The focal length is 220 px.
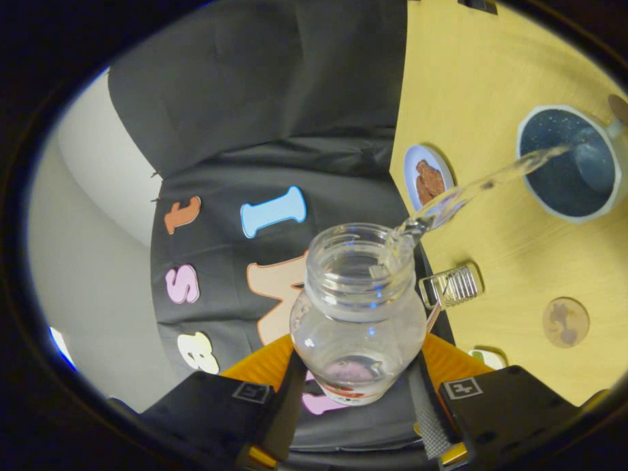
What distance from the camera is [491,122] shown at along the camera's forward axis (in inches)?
7.14

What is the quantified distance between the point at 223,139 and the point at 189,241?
0.69 metres

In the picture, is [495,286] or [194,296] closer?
[495,286]

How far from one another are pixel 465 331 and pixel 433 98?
23.35 inches

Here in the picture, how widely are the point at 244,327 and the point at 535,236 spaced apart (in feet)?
3.03

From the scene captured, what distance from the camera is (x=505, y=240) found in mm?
233

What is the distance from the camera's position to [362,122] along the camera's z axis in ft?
3.21

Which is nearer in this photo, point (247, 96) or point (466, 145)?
point (466, 145)

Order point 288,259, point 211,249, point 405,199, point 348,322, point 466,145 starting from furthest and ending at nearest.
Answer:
point 211,249 > point 288,259 > point 405,199 > point 466,145 > point 348,322

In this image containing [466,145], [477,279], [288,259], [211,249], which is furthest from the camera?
[211,249]

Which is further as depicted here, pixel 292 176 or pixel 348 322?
pixel 292 176

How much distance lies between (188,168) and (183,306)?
1.06 meters

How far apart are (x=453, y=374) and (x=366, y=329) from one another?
5.1 cm

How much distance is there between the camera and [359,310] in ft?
0.26

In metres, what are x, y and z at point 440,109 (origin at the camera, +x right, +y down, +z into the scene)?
(0.202, -0.258, 0.281)

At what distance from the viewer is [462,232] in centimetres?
35.3

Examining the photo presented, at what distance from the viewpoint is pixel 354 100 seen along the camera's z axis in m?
0.85

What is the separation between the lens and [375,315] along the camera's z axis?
0.261 ft

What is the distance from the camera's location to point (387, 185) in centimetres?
83.4

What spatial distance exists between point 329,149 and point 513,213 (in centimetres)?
93.9

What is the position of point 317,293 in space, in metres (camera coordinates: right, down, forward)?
(0.001, 0.026, 0.085)

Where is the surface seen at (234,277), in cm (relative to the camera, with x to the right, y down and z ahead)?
(-34.3, 19.5, 88.6)

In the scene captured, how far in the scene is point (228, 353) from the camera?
2.509 ft
